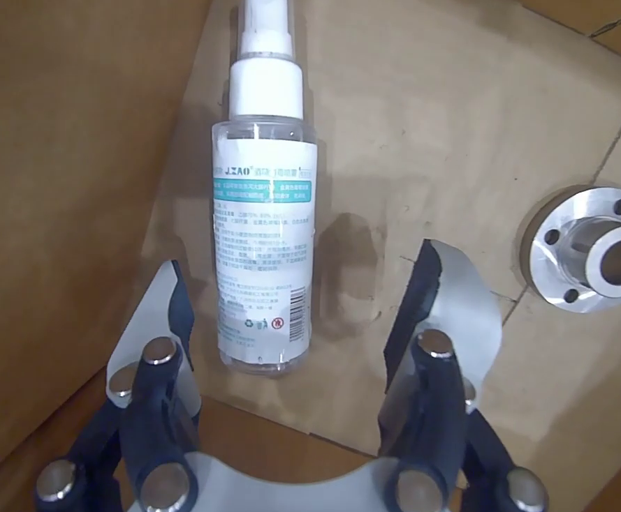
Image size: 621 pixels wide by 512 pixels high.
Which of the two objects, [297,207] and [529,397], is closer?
[297,207]

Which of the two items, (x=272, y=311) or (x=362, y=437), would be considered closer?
(x=272, y=311)

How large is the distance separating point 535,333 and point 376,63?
140mm

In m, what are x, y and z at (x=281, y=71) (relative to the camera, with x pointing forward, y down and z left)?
(0.113, -0.062, 0.010)

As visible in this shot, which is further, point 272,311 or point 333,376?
point 333,376

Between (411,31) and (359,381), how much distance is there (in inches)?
6.24

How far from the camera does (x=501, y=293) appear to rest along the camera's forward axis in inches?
5.96

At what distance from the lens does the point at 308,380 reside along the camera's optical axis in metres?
0.171

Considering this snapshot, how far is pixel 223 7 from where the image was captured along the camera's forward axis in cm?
13.3

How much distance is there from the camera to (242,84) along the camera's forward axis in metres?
0.113

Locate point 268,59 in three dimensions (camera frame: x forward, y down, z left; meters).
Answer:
(0.111, -0.066, 0.014)

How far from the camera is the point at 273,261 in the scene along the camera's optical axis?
12.1 cm

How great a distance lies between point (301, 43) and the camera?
13.5 cm

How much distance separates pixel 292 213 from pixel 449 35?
95mm

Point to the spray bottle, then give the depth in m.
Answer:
(264,222), 0.118 m

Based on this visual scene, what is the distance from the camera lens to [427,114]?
0.138 meters

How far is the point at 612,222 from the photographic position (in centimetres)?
13.1

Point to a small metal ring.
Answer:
(594, 248)

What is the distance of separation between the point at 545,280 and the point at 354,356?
0.305 feet
